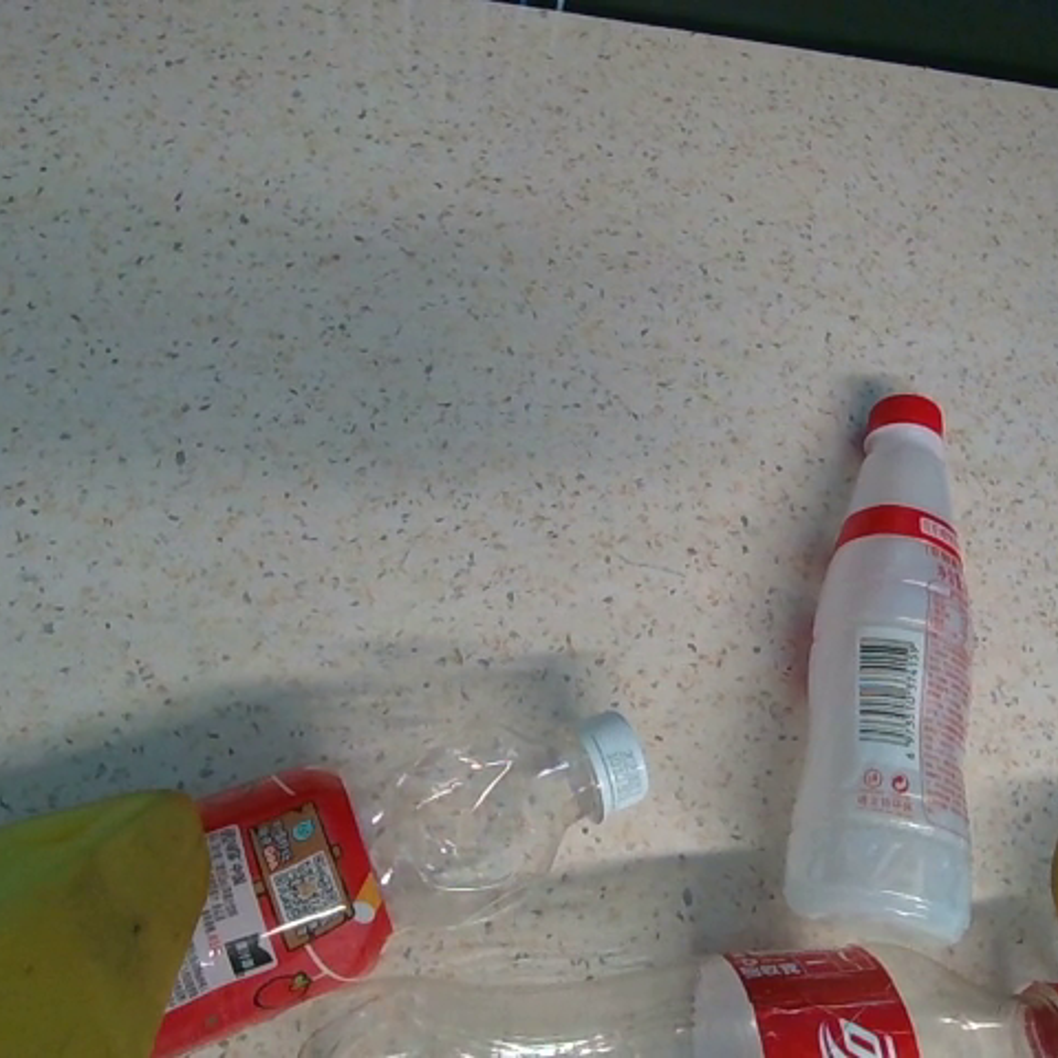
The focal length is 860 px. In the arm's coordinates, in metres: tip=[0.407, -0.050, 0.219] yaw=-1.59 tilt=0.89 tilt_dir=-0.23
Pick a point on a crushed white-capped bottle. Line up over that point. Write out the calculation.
Crushed white-capped bottle: at (439, 816)
Going straight down, the gripper lands at: (468, 868)
Offset right in the image ≈ -0.010 m
Offset up in the image ≈ 0.016 m
Image right, in the arm's axes = (cos(yaw), sin(yaw)) = (cos(-1.59), sin(-1.59)) = (-0.019, -1.000)
Image up, in the arm's axes = (-sin(yaw), cos(yaw)) = (1.000, -0.019)
Move = offset right * image right + offset up * image up = -0.010 * (-0.019, -1.000) + 0.016 * (1.000, -0.019) = (0.016, 0.010) m
Goal = tip + move = (0.407, -0.050) + (0.016, 0.010) = (0.423, -0.040) m
Distance to move = sqrt(0.016^2 + 0.010^2) = 0.019 m
Lined up before the move (within 0.02 m)? 0.019 < 0.02, so yes
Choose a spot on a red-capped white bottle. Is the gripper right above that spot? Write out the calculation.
Red-capped white bottle: at (891, 684)
Going straight down, the gripper lands at: (468, 868)
Offset right in the image ≈ 0.126 m
Offset up in the image ≈ 0.055 m
Image right, in the arm's axes = (cos(yaw), sin(yaw)) = (cos(-1.59), sin(-1.59)) = (-0.019, -1.000)
Image up, in the arm's axes = (-sin(yaw), cos(yaw)) = (1.000, -0.019)
Move = offset right * image right + offset up * image up = 0.126 * (-0.019, -1.000) + 0.055 * (1.000, -0.019) = (0.053, -0.127) m
Goal = tip + move = (0.407, -0.050) + (0.053, -0.127) = (0.460, -0.177) m
Distance to move = sqrt(0.053^2 + (-0.127)^2) = 0.138 m
Lined up (within 0.02 m)? 0.138 >= 0.02, so no
